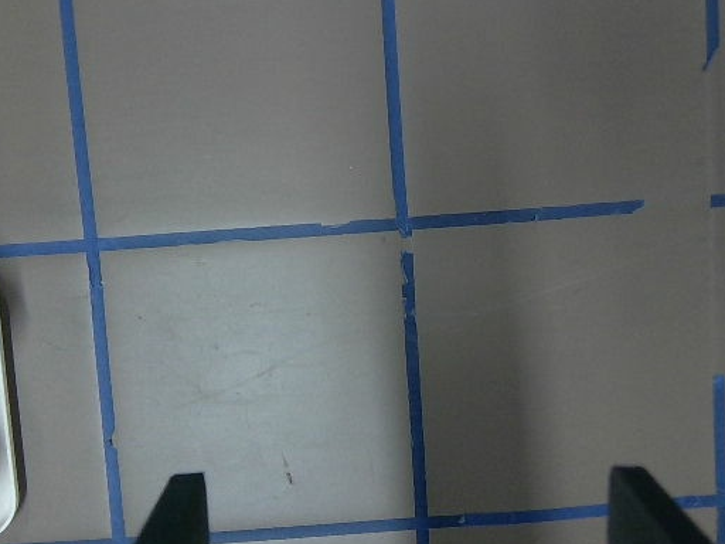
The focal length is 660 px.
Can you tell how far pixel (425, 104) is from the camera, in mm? Roughly 494mm.
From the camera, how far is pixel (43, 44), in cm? I'd estimate 48.3cm.
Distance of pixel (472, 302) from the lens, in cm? 51.3cm from the camera.
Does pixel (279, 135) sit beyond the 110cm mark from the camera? No
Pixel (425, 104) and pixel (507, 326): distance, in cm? 18.3cm
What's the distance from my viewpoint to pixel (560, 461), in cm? Around 52.9cm.
